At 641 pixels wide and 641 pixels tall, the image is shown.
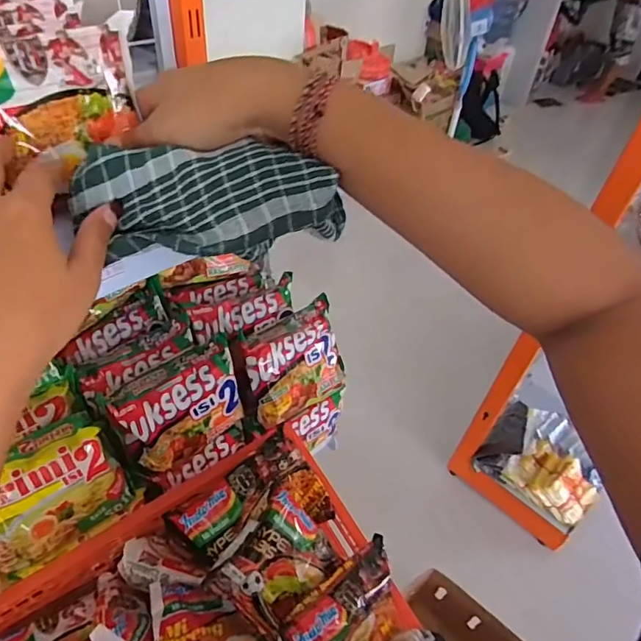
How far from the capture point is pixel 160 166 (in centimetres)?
27.9

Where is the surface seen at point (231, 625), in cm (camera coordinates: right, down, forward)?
(-7.8, 26.7, 39.5)

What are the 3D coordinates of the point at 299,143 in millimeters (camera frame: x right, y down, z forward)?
(-13, -97, 277)

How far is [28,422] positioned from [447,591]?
1117 mm

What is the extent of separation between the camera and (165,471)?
0.495 metres

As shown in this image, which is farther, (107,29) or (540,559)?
(540,559)

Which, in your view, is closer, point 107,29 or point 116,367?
point 107,29

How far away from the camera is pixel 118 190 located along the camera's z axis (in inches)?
10.90

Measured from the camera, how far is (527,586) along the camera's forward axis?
1420mm

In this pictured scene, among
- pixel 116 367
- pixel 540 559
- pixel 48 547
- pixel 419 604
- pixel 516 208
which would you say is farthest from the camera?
pixel 540 559

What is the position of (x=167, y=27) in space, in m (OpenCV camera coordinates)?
(-0.162, -0.303, 0.523)

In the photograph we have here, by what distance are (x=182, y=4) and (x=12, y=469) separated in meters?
0.482

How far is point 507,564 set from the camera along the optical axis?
151.7cm

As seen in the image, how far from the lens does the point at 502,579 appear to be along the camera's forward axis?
1.514m

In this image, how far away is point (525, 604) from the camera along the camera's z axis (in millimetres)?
1414

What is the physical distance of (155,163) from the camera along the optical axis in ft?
0.918

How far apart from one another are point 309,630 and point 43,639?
0.267 m

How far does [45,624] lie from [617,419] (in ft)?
1.674

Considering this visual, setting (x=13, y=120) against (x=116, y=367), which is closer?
(x=13, y=120)

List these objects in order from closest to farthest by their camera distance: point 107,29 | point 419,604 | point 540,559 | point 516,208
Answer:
point 516,208
point 107,29
point 419,604
point 540,559

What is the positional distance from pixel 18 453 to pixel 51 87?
12.20 inches

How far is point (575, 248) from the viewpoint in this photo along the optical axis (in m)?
0.266
